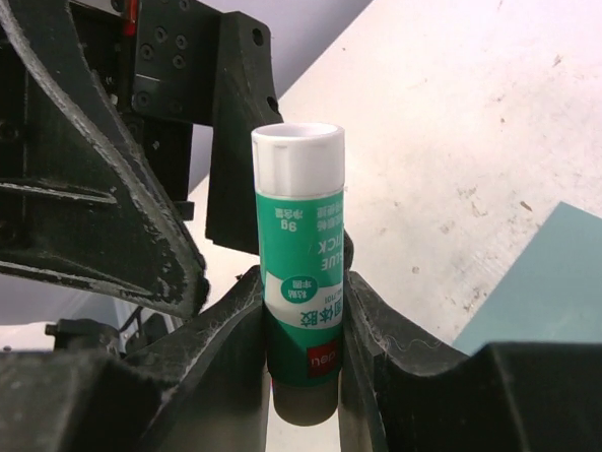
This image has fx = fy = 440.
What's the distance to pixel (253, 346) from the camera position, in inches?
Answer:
Approx. 4 in.
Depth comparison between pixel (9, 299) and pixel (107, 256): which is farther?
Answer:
Pixel (9, 299).
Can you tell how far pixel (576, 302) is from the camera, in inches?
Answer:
Approx. 12 in.
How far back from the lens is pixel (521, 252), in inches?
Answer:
Approx. 14 in.
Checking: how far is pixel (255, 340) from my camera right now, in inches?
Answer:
Approx. 4 in.
